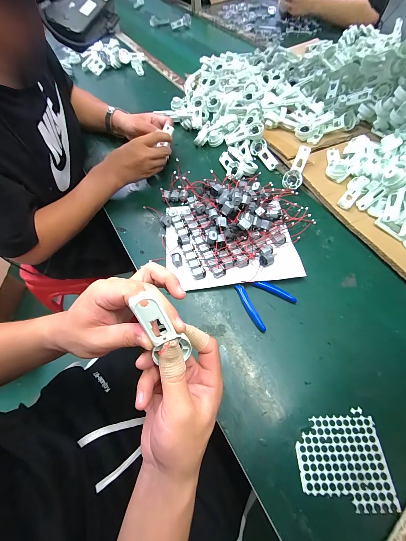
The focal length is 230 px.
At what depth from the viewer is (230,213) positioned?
0.445 meters

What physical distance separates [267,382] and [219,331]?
3.99 inches

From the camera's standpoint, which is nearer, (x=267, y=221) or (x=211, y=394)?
(x=211, y=394)

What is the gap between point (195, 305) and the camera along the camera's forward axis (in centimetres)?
39.7

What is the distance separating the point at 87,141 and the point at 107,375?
0.619 meters

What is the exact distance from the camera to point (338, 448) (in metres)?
0.287

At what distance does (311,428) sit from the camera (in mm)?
300

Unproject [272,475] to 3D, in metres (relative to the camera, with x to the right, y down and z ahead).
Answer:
(0.086, 0.253, 0.281)

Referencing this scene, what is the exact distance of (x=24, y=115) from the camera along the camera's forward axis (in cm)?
43.5

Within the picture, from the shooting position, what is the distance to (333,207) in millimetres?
466

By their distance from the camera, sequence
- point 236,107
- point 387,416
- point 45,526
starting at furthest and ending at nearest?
point 236,107
point 387,416
point 45,526

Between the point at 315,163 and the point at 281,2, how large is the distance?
107.1 centimetres

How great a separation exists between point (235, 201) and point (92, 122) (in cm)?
48.8

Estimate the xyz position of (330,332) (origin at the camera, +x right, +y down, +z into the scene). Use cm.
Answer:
(20.0, 9.9, 36.1)

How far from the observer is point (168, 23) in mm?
1083

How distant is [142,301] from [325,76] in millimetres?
768

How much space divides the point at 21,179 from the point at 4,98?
0.132 m

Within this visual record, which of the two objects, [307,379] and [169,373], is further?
[307,379]

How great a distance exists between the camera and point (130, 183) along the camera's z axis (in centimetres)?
54.5

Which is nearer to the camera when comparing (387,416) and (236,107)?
(387,416)

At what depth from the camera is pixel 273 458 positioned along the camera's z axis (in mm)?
289

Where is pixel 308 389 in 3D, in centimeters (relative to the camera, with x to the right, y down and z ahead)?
(15.0, 16.9, 32.2)

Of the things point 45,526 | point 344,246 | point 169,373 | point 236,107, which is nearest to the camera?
point 169,373
